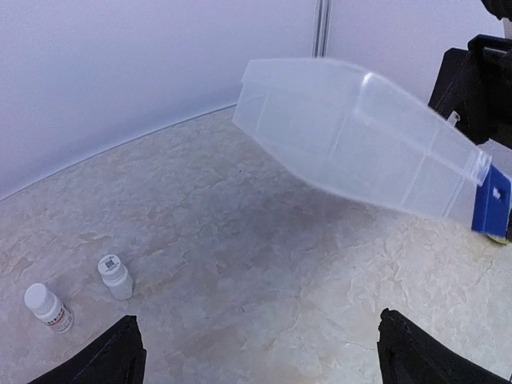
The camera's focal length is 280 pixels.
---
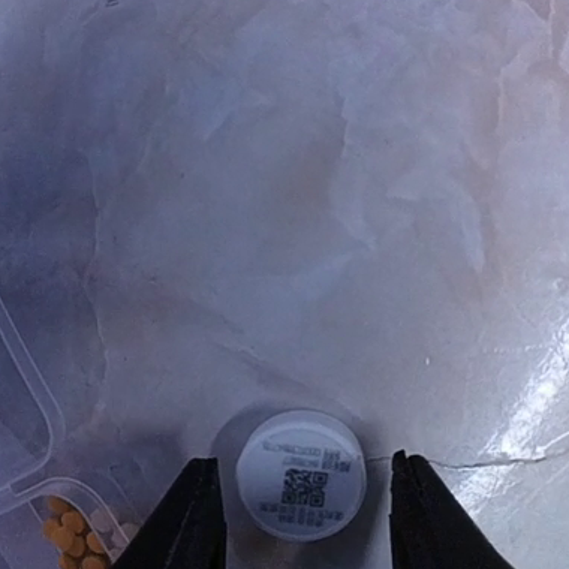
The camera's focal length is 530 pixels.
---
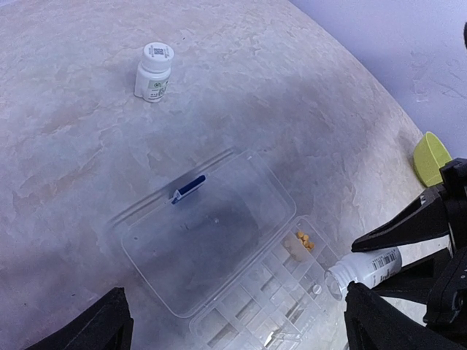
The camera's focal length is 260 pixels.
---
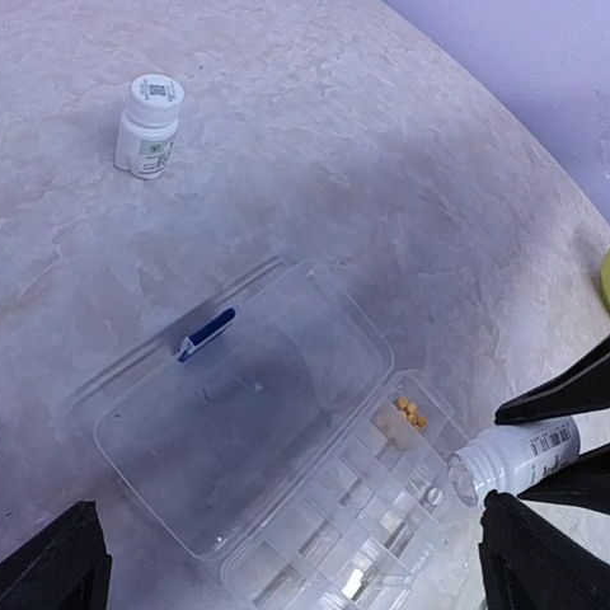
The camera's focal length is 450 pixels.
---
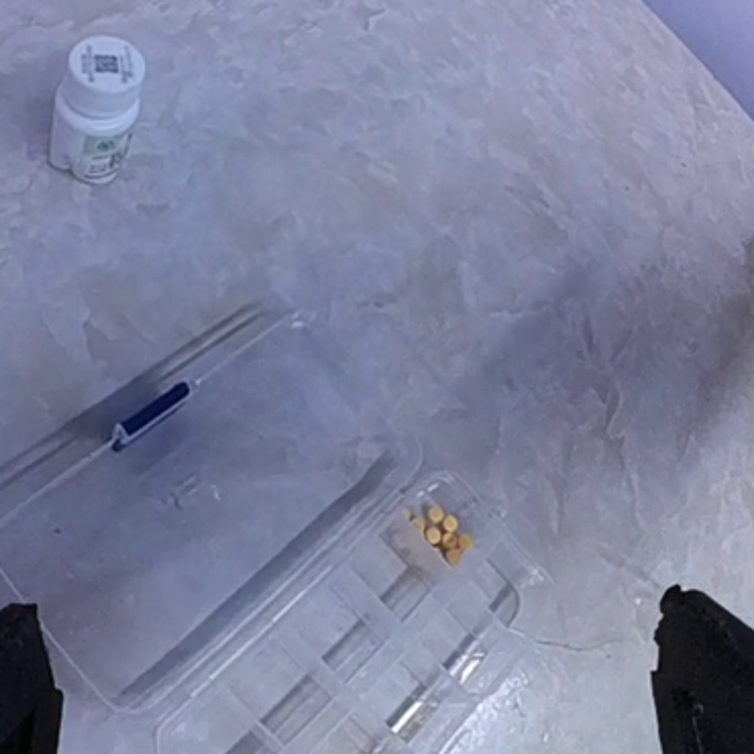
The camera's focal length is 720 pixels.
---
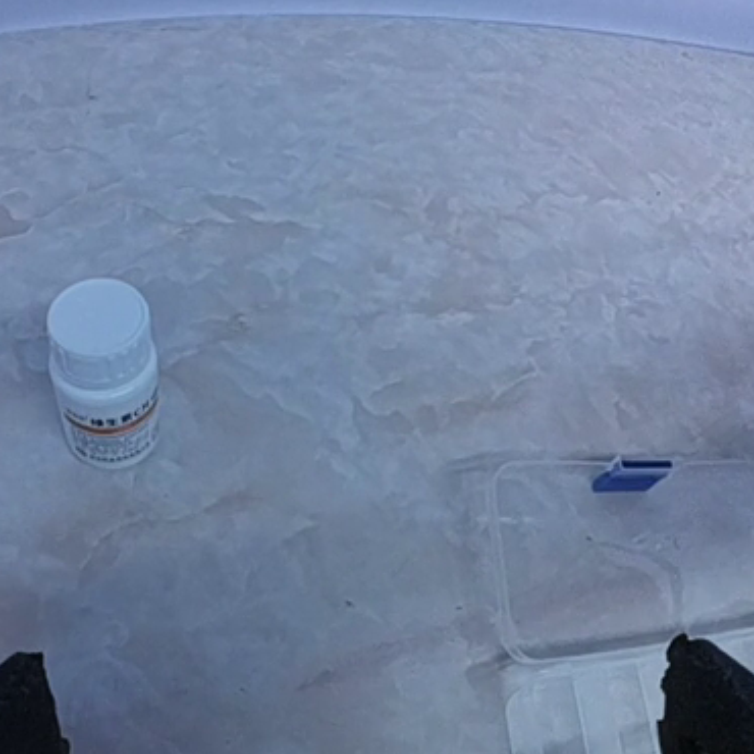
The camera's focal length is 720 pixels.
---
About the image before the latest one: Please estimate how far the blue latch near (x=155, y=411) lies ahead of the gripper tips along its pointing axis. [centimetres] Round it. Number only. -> 10
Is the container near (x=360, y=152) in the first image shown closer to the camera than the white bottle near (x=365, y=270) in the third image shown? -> Yes.
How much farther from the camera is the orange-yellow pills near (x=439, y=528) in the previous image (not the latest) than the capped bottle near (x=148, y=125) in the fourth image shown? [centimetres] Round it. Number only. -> 5
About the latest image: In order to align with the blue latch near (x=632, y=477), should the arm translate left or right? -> right
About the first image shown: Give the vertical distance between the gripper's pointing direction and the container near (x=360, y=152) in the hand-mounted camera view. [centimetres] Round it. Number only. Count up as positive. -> +7
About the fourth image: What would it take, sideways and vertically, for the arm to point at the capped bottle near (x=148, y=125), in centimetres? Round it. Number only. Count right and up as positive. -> -6, +8
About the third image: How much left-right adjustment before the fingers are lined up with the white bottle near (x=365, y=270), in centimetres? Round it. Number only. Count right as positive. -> +9
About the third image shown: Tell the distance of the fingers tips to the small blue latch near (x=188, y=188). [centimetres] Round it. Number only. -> 10
